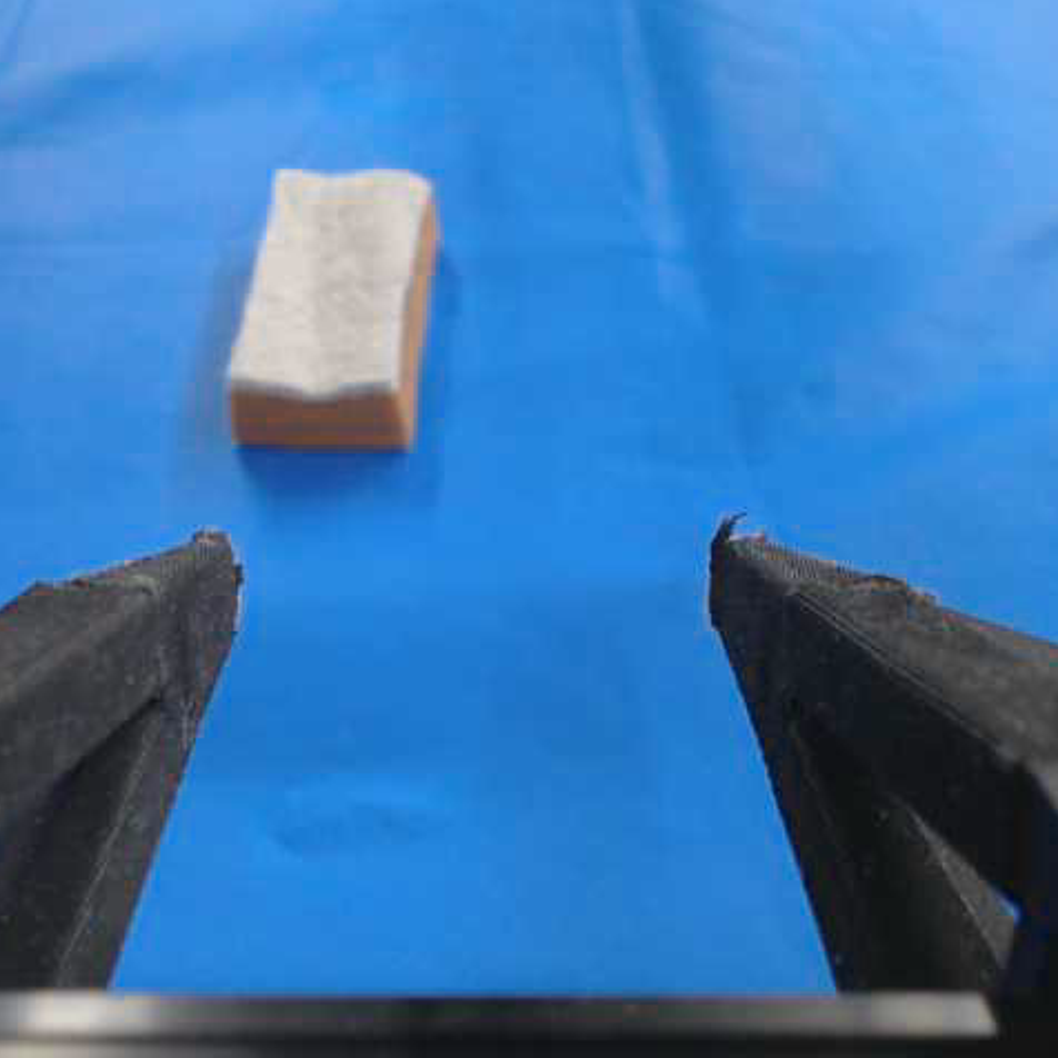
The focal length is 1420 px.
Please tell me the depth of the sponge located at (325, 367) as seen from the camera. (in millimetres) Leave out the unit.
442

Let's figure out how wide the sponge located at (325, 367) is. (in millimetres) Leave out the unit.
60

